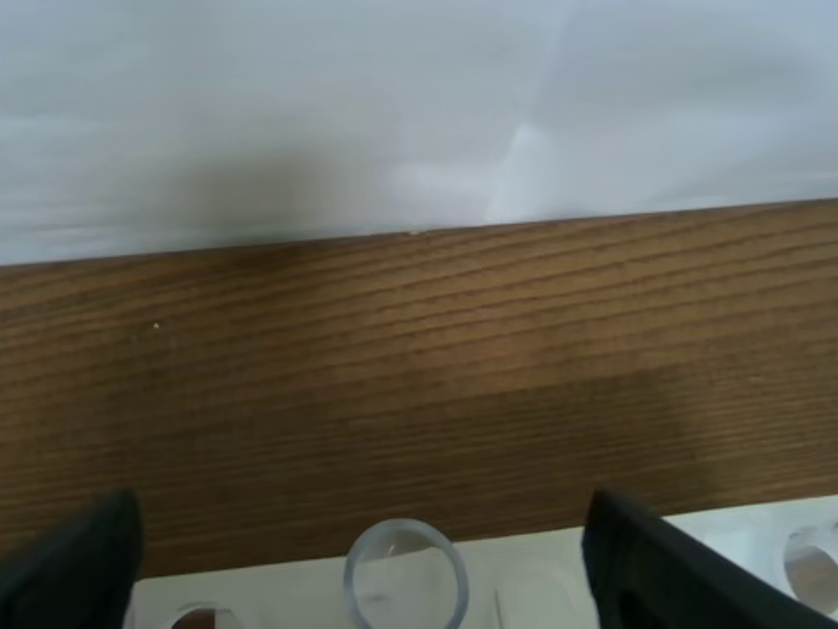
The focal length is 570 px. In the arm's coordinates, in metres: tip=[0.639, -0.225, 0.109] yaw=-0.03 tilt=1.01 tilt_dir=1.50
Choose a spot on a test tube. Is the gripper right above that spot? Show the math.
Test tube: pixel (405, 572)
Going straight down, the gripper lands at: (352, 585)
Error right in the picture ≈ 0.018 m
Error up in the picture ≈ 0.005 m
Picture right, in the arm's axes = (cos(yaw), sin(yaw)) = (cos(-0.03), sin(-0.03)) = (1.000, -0.030)
Picture up, in the arm's axes = (-sin(yaw), cos(yaw)) = (0.030, 1.000)
Move = error right × picture right + error up × picture up = 0.018 × (1.000, -0.030) + 0.005 × (0.030, 1.000) = (0.018, 0.004) m
Goal = tip + move = (0.639, -0.225) + (0.018, 0.004) = (0.657, -0.221) m
Distance to move = √(0.018² + 0.004²) = 0.018 m
Lined up (within 0.02 m)? 0.018 < 0.02, so yes
